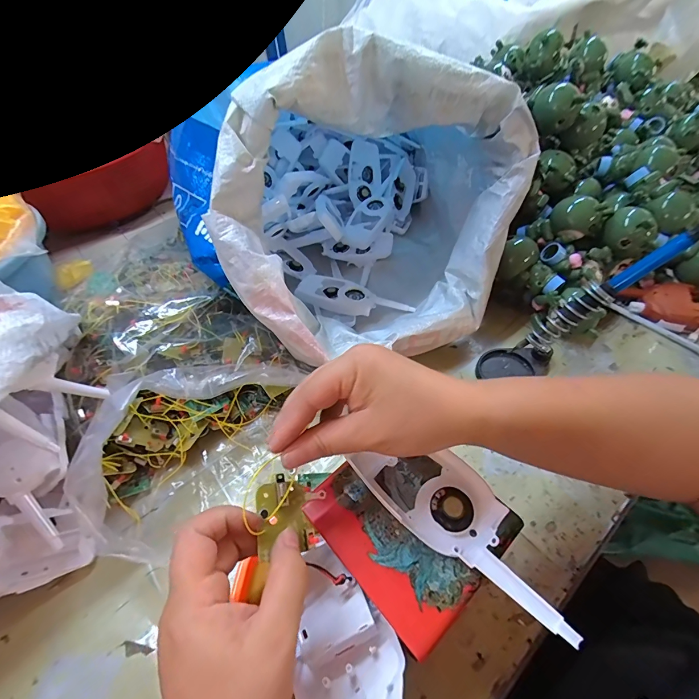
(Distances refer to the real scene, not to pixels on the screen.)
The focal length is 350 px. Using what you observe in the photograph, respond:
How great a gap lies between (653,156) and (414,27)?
0.594 meters

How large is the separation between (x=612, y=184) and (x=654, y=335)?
0.842 feet

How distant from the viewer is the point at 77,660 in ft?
0.923

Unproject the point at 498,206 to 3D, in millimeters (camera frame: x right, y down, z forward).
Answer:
(161, -154, 380)

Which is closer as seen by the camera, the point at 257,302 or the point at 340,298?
the point at 257,302

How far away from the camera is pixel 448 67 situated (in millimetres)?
326

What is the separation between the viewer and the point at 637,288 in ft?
1.560

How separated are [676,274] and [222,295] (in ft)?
1.940

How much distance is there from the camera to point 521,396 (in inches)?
8.61

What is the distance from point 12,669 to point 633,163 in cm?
88.0

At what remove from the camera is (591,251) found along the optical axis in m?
0.435

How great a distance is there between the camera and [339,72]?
1.113 ft

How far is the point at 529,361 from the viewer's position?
1.403ft

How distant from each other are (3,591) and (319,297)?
16.22 inches

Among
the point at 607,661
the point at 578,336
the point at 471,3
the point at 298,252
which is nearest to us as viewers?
the point at 607,661

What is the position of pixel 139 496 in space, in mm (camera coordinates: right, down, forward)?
(-213, 150, 359)

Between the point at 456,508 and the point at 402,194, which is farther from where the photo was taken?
the point at 402,194

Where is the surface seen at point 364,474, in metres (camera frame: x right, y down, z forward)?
(0.011, 0.091, 0.256)

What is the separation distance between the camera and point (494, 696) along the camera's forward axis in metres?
0.249

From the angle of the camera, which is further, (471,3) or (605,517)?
(471,3)

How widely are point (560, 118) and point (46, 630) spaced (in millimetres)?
778

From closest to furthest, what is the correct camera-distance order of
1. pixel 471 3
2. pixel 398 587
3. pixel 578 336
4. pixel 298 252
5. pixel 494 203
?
pixel 398 587
pixel 494 203
pixel 578 336
pixel 298 252
pixel 471 3

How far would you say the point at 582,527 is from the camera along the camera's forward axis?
314 mm
